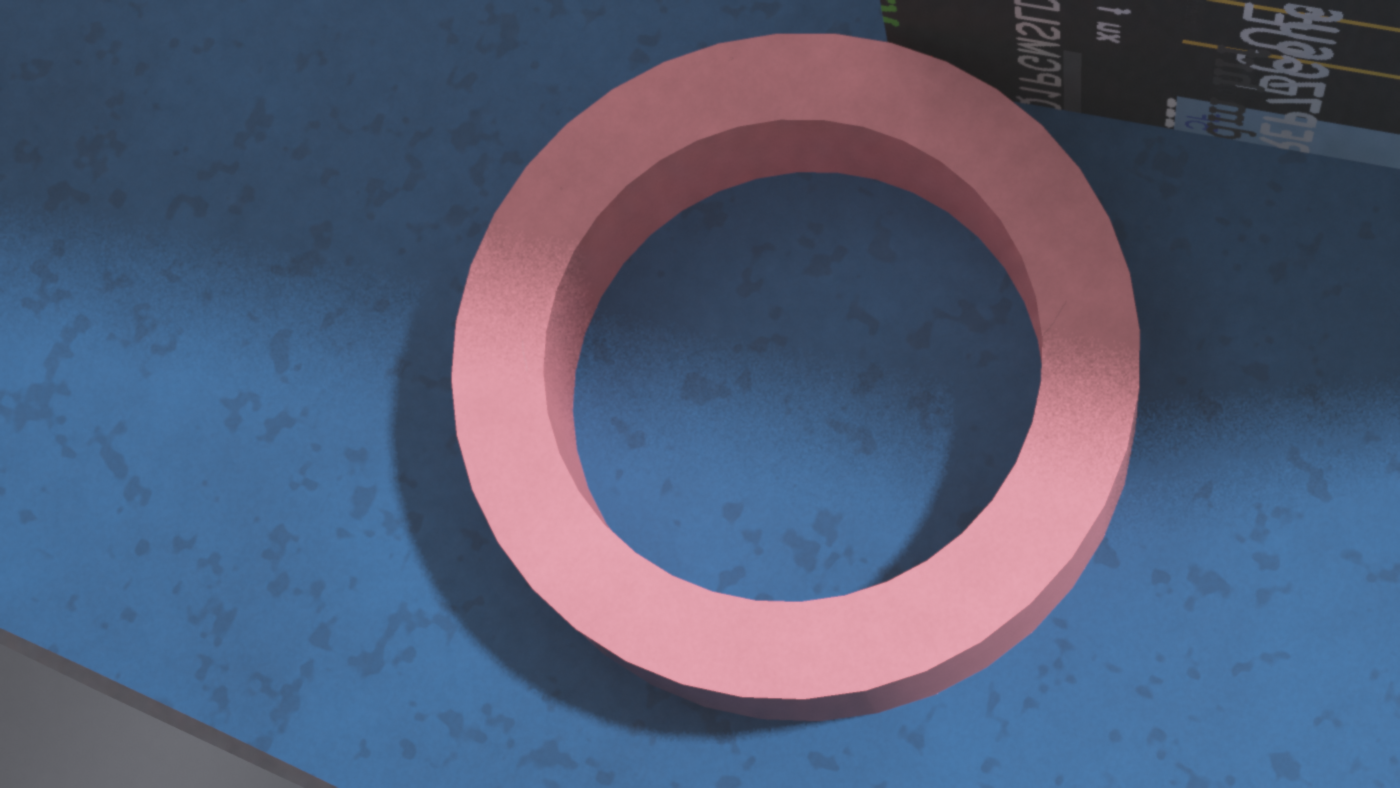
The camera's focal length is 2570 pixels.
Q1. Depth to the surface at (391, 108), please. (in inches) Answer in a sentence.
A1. From the viewpoint of this photo, the surface at (391, 108) is 17.2 inches away.

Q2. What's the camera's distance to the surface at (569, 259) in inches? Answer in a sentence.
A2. Seen from the camera, the surface at (569, 259) lies at a depth of 15.7 inches.

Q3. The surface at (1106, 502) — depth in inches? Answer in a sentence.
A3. The photo places the surface at (1106, 502) at a depth of 14.9 inches.

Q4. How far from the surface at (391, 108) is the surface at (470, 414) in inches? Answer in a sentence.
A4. The distance of the surface at (470, 414) from the surface at (391, 108) is about 2.7 inches.

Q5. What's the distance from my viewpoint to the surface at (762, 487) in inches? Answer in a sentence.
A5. From where the picture was taken, the surface at (762, 487) is about 16.1 inches away.

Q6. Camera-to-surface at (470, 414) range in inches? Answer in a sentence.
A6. The distance between the lens and the surface at (470, 414) is 15.5 inches.

